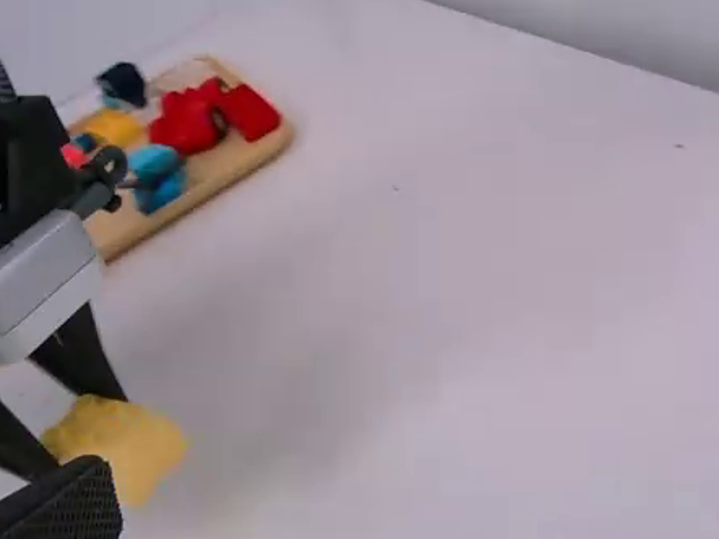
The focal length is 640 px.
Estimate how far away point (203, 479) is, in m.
0.302
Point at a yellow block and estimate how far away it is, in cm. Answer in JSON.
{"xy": [142, 442], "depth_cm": 24.6}
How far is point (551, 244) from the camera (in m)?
0.340
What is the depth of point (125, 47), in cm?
74.2
